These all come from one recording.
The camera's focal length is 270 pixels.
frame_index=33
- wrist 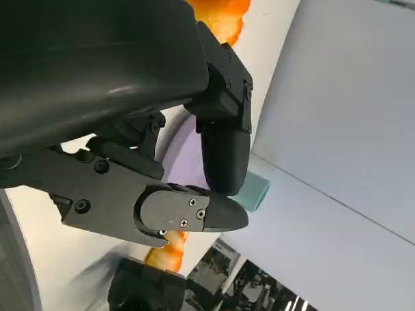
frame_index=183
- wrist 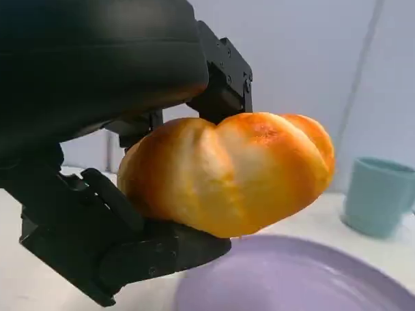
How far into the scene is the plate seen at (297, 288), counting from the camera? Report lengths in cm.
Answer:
The depth of the plate seen at (297, 288) is 24.4 centimetres.
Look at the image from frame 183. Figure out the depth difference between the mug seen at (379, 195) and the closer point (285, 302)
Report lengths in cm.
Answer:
Seen from the camera, the mug seen at (379, 195) lies further off than point (285, 302) by about 11.3 centimetres.
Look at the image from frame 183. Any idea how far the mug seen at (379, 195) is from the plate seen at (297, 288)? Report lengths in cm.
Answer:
A string stretched from the mug seen at (379, 195) to the plate seen at (297, 288) would measure 18.6 centimetres.
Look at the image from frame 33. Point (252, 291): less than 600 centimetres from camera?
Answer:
Yes.
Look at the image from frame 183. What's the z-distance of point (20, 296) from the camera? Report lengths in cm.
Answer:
The distance between the lens and point (20, 296) is 21.0 centimetres.
